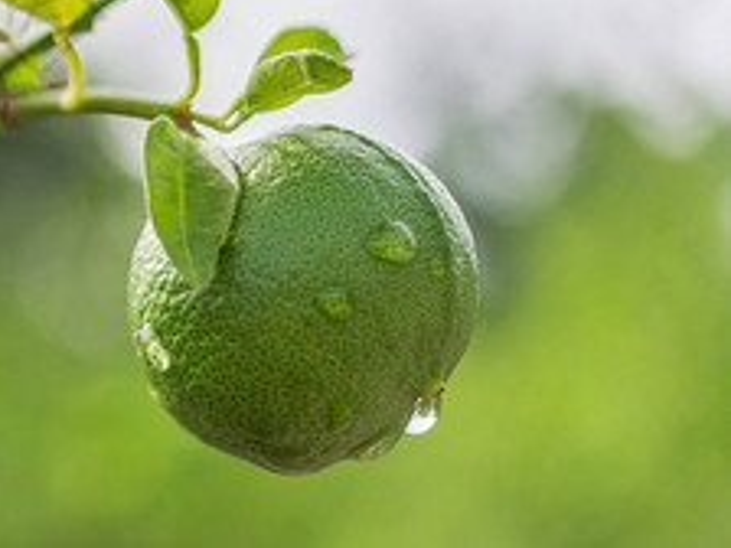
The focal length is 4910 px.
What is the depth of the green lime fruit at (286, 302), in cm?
65.4
